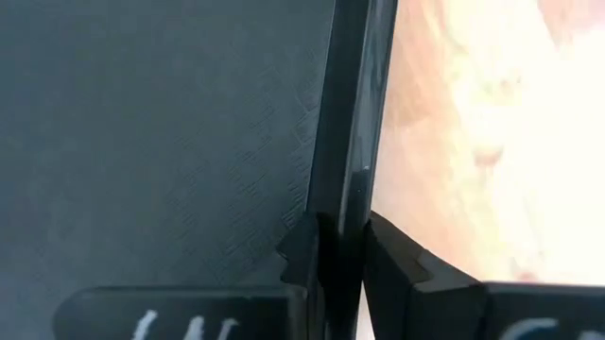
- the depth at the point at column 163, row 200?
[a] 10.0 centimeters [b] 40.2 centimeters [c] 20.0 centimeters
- [a]
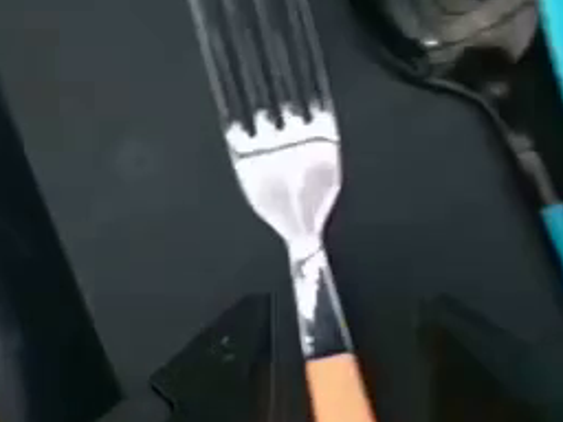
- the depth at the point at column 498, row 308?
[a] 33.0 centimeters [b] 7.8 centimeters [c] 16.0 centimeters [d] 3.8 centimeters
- [c]
